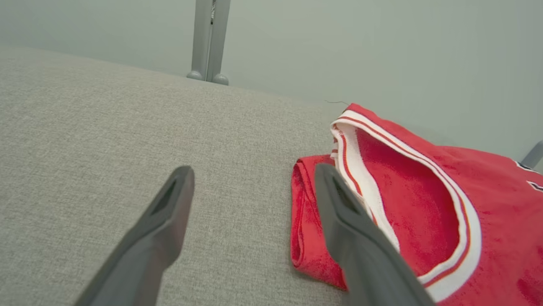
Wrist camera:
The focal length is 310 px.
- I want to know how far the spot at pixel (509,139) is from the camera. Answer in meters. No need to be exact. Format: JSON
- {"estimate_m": 0.76}
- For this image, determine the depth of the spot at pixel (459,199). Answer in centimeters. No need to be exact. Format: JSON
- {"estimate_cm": 21}
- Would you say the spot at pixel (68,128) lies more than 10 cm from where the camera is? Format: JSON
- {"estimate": true}
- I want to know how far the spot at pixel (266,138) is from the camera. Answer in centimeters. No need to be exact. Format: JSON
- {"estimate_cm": 31}
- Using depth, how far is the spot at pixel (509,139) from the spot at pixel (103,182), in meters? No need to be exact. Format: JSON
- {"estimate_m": 0.87}
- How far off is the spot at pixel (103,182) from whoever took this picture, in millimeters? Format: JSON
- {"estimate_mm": 217}
